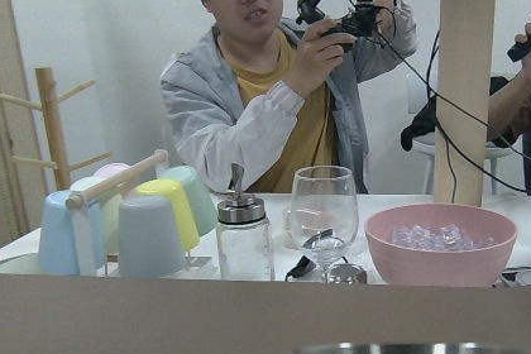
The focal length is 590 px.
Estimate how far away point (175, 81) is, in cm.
124.0
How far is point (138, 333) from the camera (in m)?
0.494
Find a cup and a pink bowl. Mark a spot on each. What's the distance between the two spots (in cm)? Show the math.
Cup: pixel (152, 253), depth ≈ 65.2 cm
Pink bowl: pixel (477, 267), depth ≈ 68.1 cm
Gap across the image ≈ 36.7 cm
Depth gap = 68.1 − 65.2 = 2.9 cm
Total distance = √(gap across the image² + depth gap²) = √(36.7² + 2.9²) = 36.8 cm
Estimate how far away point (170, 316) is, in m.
0.519
